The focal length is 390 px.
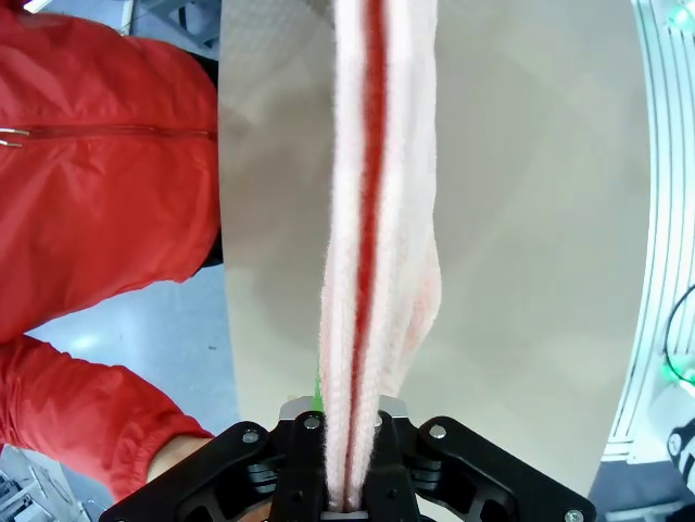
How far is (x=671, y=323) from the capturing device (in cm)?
52.9

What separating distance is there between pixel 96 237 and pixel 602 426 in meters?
0.719

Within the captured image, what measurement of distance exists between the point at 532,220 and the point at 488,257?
7.3cm

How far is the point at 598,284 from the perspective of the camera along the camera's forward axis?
0.435 metres

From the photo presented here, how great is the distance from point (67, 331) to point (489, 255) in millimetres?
2524

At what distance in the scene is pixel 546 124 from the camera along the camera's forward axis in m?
0.418

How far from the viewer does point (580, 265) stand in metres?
0.439

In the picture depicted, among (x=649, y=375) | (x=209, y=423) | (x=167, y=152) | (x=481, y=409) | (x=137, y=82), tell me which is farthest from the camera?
(x=209, y=423)

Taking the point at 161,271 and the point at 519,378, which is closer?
the point at 519,378

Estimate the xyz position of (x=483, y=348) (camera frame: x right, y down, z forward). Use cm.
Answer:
(18.2, 10.8, 49.4)

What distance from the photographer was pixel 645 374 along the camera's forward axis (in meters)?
0.561

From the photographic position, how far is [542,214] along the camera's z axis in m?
0.442

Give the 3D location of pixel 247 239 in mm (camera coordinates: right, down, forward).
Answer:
(-143, -39, 554)

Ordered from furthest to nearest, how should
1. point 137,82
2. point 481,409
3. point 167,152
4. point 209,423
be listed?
point 209,423, point 481,409, point 167,152, point 137,82

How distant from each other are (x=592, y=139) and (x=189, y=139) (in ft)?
1.731

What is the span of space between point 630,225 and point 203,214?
1.940ft

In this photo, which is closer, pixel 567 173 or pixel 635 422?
pixel 567 173

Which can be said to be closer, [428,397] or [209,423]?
[428,397]

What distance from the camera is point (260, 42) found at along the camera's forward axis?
0.492 meters

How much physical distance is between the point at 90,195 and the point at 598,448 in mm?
759

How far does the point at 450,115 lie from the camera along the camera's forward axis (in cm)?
44.9

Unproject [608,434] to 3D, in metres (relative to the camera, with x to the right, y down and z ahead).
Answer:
(0.394, 0.251, 0.462)

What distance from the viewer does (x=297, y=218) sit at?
52.7 cm
